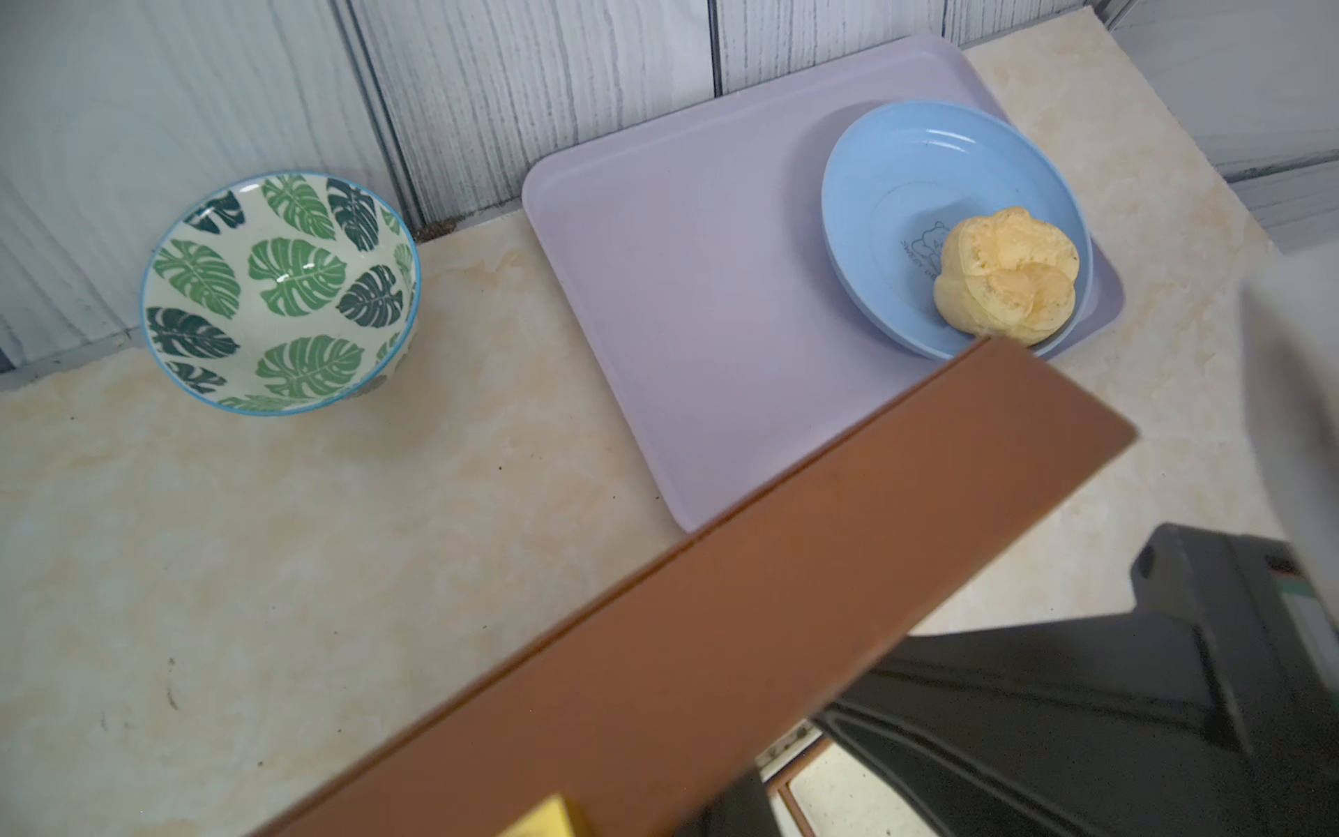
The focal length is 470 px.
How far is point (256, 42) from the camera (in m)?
0.202
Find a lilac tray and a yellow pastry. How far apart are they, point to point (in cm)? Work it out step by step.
Lilac tray: at (746, 361), depth ≈ 30.4 cm
Yellow pastry: at (1011, 259), depth ≈ 31.2 cm
Offset across the image ≈ 18.9 cm
Depth offset = 31.2 - 30.4 = 0.8 cm
Distance = √(offset across the image² + depth offset²) = √(18.9² + 0.8²) = 18.9 cm
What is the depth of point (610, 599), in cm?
6.8
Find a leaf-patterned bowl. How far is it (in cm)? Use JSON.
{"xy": [281, 274], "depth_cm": 26.2}
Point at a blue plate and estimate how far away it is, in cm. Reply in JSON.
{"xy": [927, 164], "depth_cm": 35.9}
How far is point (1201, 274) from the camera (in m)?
0.382
